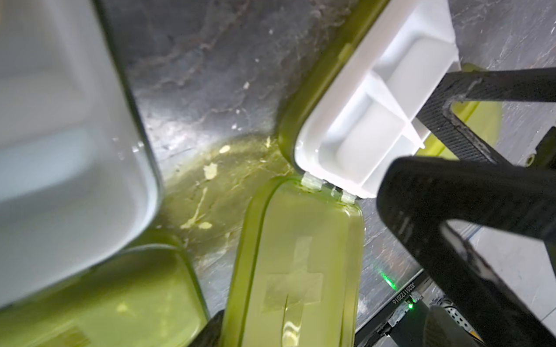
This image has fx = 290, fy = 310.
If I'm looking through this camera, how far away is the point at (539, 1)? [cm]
It's roughly 14.9 cm from the lens.
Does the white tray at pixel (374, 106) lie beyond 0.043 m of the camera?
Yes.
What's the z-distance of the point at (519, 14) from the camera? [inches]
Around 5.7 in.
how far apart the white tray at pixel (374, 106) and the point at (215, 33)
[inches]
roughly 2.1 in
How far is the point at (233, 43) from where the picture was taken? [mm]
I'd estimate 72 mm.
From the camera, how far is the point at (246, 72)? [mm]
Maybe 78 mm.
